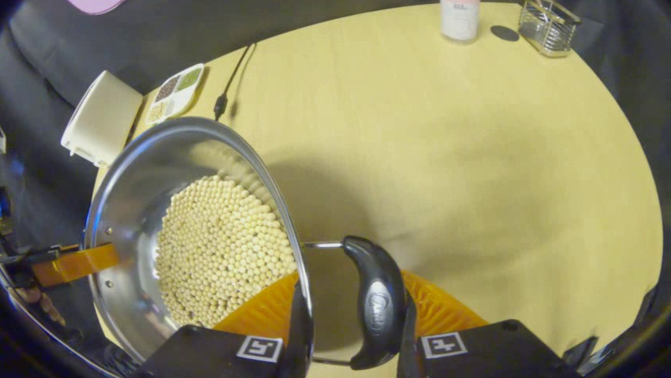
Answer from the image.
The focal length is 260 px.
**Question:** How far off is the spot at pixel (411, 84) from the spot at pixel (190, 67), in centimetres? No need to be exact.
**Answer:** roughly 50 cm

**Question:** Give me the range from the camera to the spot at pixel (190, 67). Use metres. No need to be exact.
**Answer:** It's 0.46 m away.

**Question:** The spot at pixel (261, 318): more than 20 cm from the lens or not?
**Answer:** No.

